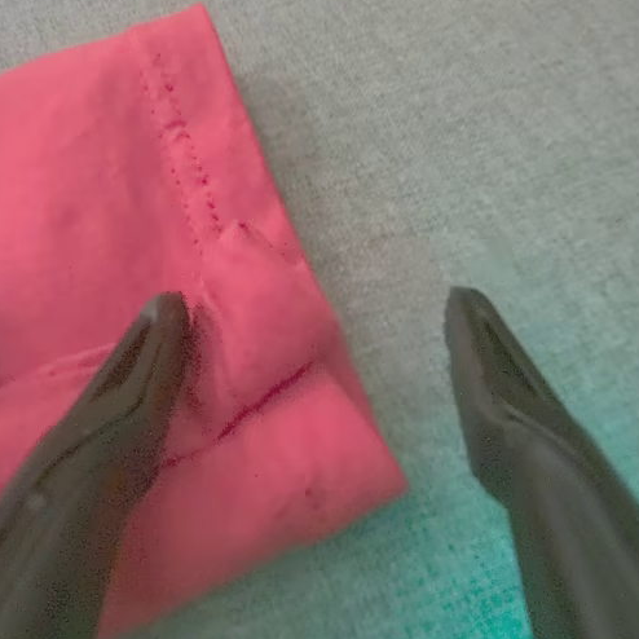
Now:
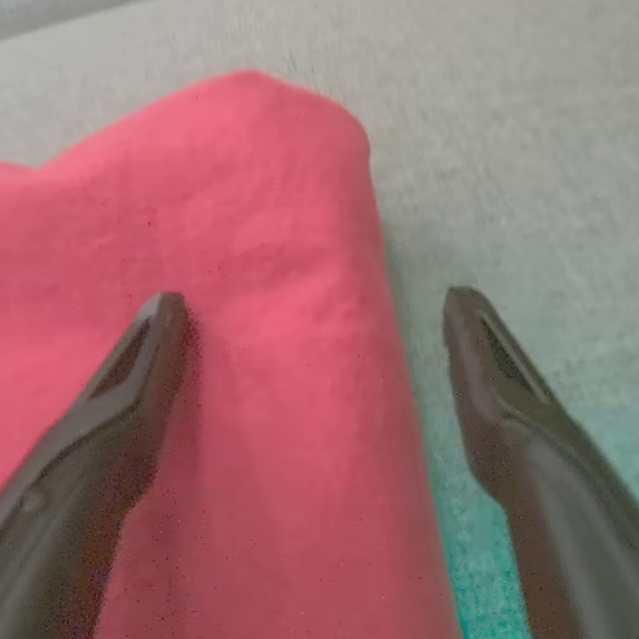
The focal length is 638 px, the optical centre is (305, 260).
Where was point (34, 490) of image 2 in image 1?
on the gripper
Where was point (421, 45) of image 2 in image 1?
out of view
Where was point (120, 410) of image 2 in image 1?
on the gripper
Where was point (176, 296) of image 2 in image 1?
moved
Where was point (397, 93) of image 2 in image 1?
out of view
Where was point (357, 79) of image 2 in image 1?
out of view
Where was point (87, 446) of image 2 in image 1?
on the gripper
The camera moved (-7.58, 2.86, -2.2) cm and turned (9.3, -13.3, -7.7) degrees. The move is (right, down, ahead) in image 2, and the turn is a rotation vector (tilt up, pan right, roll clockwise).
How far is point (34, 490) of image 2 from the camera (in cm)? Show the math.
In image 1: it moves with the camera, so can't triangulate
Depth by eye ~ 7.1 cm
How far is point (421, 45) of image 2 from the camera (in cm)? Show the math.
In image 1: out of view, so can't triangulate
Depth by eye ~ 21.1 cm
